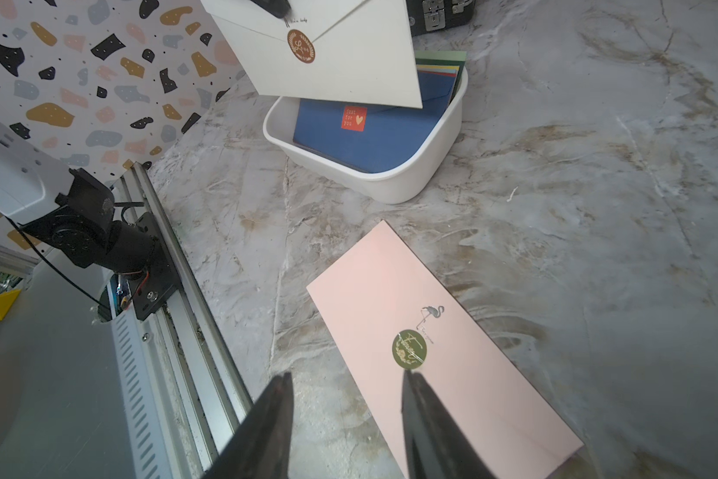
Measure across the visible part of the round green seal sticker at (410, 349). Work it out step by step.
Physical size ≈ 2.9 cm
Edge pixels: (392, 349), (426, 349)
Size in pixels = 426 - 392 = 34 px
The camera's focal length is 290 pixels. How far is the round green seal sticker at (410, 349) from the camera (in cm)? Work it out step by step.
Distance from the camera = focal length · physical size / size in pixels = 290 · 2.9 / 34 = 24.7 cm
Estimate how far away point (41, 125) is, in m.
0.551
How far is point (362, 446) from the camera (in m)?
0.230
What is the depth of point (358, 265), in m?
0.307
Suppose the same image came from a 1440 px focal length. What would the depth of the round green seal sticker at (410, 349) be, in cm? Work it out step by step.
Distance from the camera = focal length · physical size / size in pixels = 1440 · 2.9 / 34 = 122.8 cm
